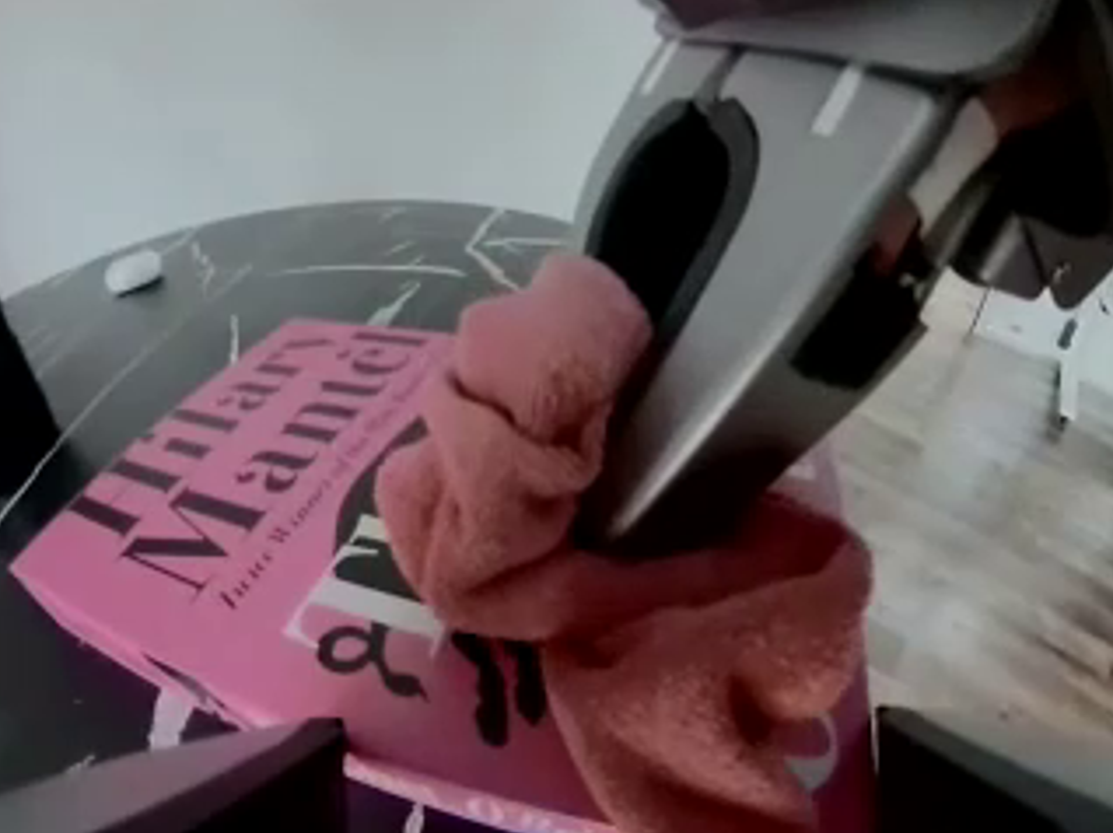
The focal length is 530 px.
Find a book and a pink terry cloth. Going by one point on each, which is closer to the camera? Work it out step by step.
Book: pixel (222, 561), depth ≈ 11.7 cm
Pink terry cloth: pixel (495, 474), depth ≈ 8.8 cm
Comparison: 8.8 < 11.7
Closer to the camera: pink terry cloth
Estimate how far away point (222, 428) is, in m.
0.158
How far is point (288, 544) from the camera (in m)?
0.124
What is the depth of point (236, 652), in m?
0.099
